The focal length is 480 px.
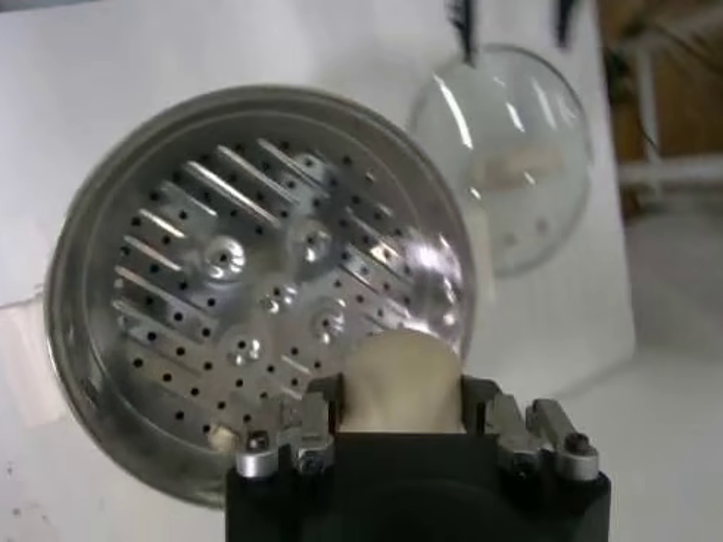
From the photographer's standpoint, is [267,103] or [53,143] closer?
[267,103]

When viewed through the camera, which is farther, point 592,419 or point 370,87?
point 592,419

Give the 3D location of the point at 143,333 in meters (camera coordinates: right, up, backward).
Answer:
(-0.164, -0.047, -0.367)

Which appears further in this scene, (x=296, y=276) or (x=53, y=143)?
(x=53, y=143)

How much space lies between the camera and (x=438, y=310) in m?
0.403

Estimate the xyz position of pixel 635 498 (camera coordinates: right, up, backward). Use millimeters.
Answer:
(315, -261, -537)

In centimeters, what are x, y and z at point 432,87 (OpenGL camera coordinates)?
(8.3, 21.4, -56.1)

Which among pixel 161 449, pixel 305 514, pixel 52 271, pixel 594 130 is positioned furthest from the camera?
pixel 594 130

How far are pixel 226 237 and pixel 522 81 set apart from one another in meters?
0.429

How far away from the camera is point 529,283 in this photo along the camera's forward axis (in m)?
0.631

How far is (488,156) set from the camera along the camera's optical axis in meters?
0.590

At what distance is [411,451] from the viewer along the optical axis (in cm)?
15.3

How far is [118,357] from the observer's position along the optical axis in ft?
1.180

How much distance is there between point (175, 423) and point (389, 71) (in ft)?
1.380

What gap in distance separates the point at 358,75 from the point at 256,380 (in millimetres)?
346

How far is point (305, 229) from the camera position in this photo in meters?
0.390

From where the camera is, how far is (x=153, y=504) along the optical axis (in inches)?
20.67

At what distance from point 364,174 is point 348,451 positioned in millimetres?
265

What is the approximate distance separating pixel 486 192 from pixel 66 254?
0.454m

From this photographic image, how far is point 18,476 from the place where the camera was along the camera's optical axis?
1.592ft

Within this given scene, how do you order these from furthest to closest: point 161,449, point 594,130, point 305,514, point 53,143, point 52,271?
1. point 594,130
2. point 53,143
3. point 161,449
4. point 52,271
5. point 305,514

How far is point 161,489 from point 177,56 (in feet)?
1.293

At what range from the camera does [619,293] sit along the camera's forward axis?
681mm
